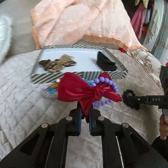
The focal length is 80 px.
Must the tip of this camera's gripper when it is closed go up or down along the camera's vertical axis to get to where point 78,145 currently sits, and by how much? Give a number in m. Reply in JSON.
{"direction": "down", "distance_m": 0.079}

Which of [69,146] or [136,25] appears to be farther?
[136,25]

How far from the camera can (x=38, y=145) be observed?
0.130 feet

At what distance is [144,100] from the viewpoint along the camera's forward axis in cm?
16.1

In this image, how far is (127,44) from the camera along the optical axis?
0.57 meters

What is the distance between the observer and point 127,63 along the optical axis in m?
0.40

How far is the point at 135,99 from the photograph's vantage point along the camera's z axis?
0.18m

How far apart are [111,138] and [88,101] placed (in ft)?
0.22

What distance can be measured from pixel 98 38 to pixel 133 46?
0.38 m

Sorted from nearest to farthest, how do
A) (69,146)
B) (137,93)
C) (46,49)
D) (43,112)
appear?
(69,146) < (43,112) < (137,93) < (46,49)

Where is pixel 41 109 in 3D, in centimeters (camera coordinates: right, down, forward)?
(-9.9, 5.8, 15.8)

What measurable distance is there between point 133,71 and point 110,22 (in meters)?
0.37

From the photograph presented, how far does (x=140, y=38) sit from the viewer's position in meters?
1.30

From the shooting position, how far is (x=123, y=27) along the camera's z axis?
46.3cm

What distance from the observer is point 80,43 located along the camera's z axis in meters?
0.47

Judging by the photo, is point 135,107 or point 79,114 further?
point 135,107

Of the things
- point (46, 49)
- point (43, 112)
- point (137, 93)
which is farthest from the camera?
point (46, 49)

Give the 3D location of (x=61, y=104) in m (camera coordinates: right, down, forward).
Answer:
(-0.054, 0.049, 0.177)

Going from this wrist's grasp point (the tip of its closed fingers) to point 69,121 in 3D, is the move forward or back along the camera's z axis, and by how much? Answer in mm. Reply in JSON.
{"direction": "back", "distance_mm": 56}

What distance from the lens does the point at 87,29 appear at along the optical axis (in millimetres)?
394

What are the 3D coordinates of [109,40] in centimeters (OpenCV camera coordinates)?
(18.0, -30.6, 48.0)

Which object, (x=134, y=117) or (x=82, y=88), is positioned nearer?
(x=82, y=88)

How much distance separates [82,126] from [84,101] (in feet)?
0.24

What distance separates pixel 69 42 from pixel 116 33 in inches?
13.85

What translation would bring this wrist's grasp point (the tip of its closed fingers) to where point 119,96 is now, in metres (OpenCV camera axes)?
(0.063, -0.013, 0.002)

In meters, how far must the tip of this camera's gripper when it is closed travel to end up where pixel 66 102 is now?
0.07

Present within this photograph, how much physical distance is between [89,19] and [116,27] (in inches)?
8.71
